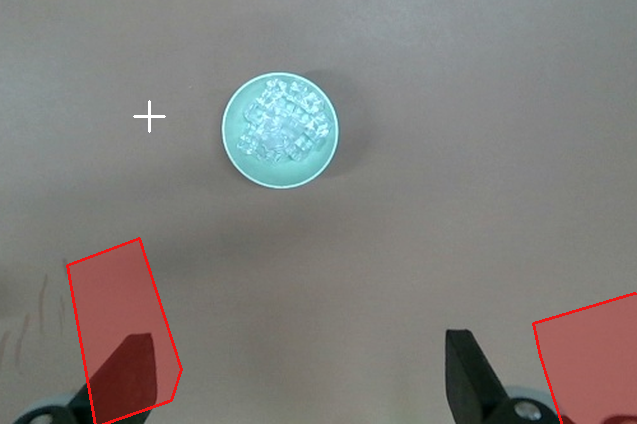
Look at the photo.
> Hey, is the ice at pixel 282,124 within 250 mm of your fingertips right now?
No
